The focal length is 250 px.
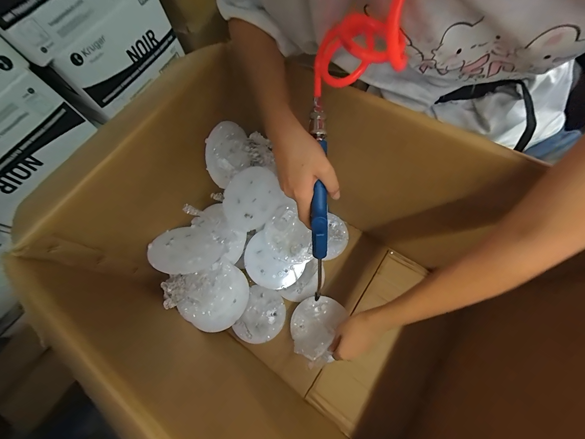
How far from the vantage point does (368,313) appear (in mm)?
381

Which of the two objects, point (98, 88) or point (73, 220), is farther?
point (98, 88)

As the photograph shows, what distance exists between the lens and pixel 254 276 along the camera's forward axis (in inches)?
21.09

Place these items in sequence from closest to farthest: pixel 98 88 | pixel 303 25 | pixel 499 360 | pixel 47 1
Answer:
1. pixel 303 25
2. pixel 499 360
3. pixel 47 1
4. pixel 98 88

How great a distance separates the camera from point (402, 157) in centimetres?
38.4

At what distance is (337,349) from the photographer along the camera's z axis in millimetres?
413

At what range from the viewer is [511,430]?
1.271 ft

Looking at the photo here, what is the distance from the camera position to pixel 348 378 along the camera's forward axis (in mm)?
546

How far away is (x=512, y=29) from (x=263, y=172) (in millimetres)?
378

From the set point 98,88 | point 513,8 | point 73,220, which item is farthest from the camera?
point 98,88

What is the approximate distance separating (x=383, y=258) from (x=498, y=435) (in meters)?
0.354

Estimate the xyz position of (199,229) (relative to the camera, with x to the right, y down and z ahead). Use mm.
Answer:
(-197, 21, 534)

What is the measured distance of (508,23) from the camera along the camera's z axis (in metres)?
0.206

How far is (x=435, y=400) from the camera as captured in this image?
49.5cm

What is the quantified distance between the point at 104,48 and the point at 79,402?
113.2 cm

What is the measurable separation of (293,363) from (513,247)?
48.8 centimetres

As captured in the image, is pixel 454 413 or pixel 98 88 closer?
pixel 454 413

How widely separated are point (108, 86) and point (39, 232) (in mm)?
744

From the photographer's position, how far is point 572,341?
1.281 ft

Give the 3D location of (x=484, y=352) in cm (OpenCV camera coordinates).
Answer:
(36.9, 25.5, 48.5)

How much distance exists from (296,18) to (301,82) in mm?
80

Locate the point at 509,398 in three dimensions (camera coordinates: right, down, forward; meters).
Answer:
(0.356, 0.293, 0.413)
